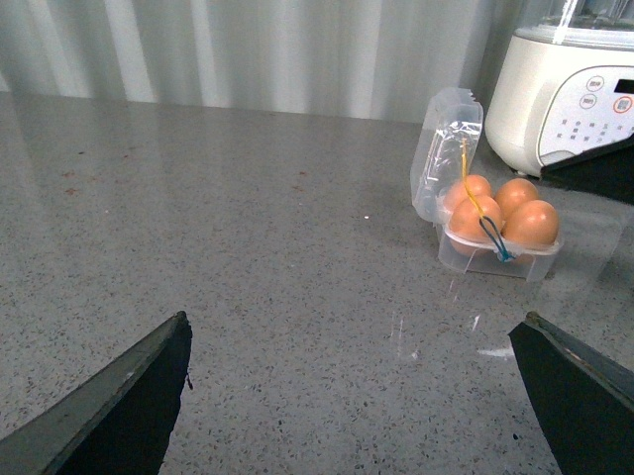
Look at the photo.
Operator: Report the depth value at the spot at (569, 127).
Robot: 18.1 inches or so.
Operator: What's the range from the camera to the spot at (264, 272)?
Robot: Somewhere near 13.0 inches.
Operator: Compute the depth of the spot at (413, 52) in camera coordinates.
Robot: 26.9 inches, roughly.
